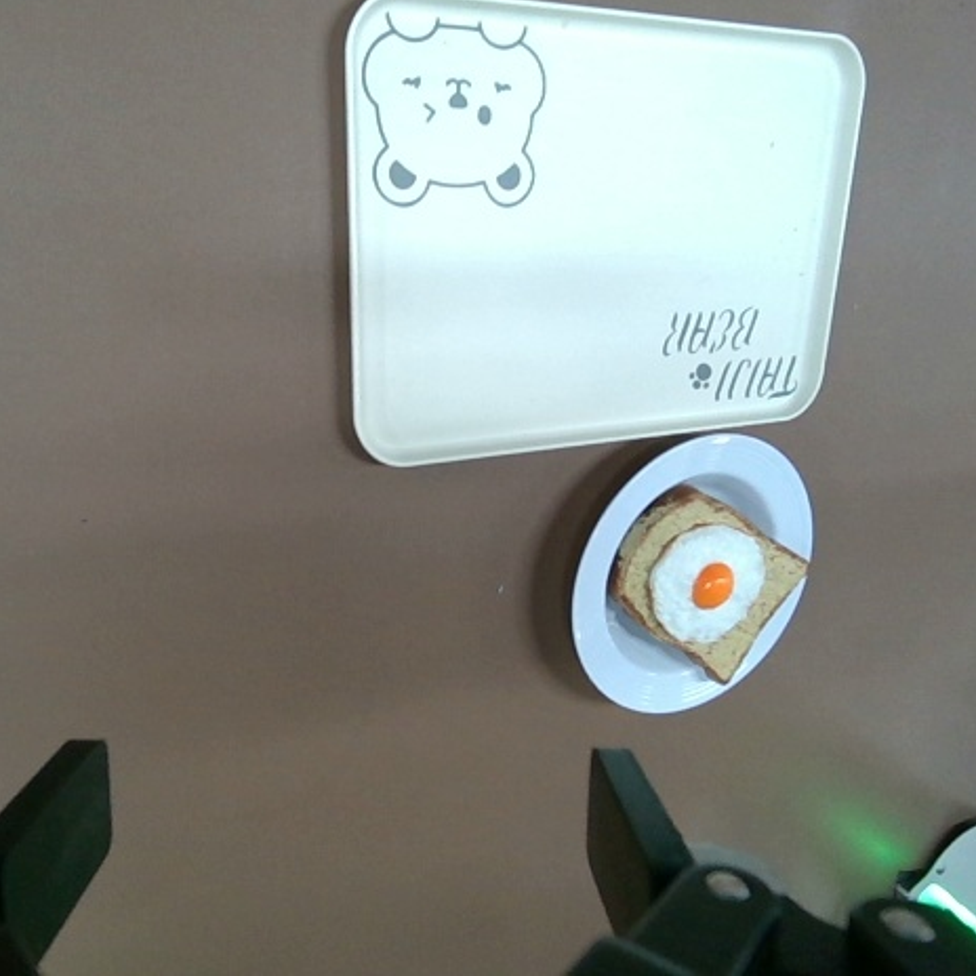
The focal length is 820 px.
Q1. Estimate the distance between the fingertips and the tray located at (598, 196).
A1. about 448 millimeters

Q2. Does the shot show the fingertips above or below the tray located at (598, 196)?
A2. below

